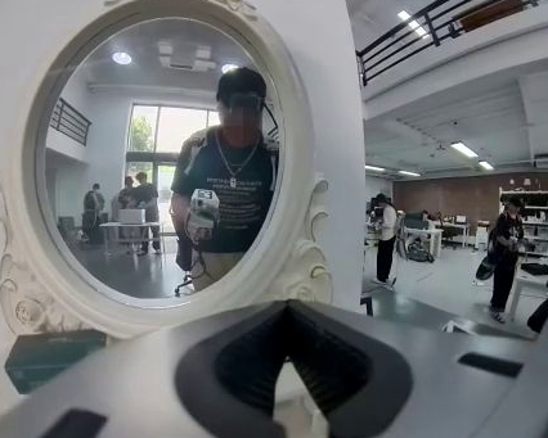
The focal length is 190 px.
Input: Where along the depth axis is pixel <399, 189>, counting from the camera? Use a full sentence.
Output: The distance from the camera to pixel <399, 189> comes out to 5.224 m.
Input: How far into the scene is pixel <372, 86>, counting from the camera? Use a full sentence.
Output: The camera is separated from pixel <372, 86> by 2.302 m.
Input: I'd like the distance from the camera to pixel <207, 39>. Use a full sentence.
Output: The photo places pixel <207, 39> at a depth of 0.281 m.
Input: What is the depth value of pixel <203, 125>? Use a full sentence.
Output: In this image, the depth of pixel <203, 125> is roughly 0.315 m.
Input: What's the depth to pixel <335, 89>? Use a full sentence.
Output: The camera is separated from pixel <335, 89> by 0.403 m.
Input: Which would the camera see as farther away: pixel <193, 54> or pixel <414, 261>? Use a full sentence.
Output: Checking pixel <193, 54> against pixel <414, 261>, the farther from the camera turns out to be pixel <414, 261>.
Input: Estimate how far pixel <414, 261> lies from pixel <335, 89> in the physical scene. Use a full sentence.
Output: The distance from pixel <335, 89> to pixel <414, 261> is 5.372 m.
